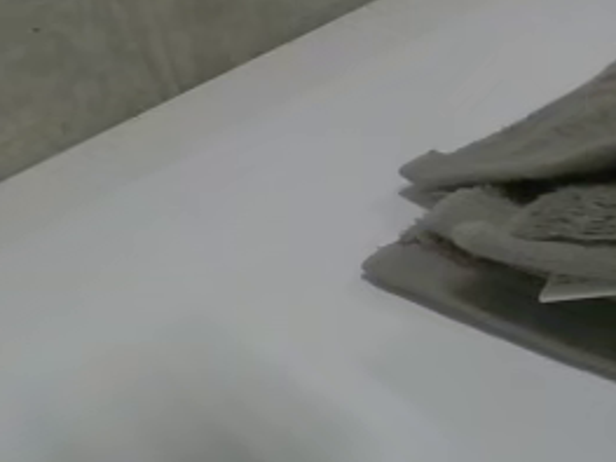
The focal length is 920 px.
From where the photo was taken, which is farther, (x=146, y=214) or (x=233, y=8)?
(x=233, y=8)

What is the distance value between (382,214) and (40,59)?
14.38 inches

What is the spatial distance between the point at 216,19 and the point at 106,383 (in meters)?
0.43

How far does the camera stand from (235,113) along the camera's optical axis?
1.928ft

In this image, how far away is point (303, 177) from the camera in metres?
0.44

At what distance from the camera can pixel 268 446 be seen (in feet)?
0.88

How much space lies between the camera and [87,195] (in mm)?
533

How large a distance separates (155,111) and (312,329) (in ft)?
1.29

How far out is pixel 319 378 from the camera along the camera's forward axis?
29.0 cm

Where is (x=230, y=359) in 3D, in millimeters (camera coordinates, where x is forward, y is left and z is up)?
(315, 26, -43)

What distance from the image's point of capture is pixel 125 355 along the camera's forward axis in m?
0.34

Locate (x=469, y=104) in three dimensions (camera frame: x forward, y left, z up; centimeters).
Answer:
(45.3, -8.0, 6.3)

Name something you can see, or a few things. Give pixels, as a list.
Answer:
- small white label [605, 289]

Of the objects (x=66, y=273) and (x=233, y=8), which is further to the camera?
(x=233, y=8)

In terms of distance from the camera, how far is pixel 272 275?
14.11 inches

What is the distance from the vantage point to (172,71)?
0.69 metres

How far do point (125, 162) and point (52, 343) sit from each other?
0.21 m

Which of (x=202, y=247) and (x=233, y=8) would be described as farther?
(x=233, y=8)
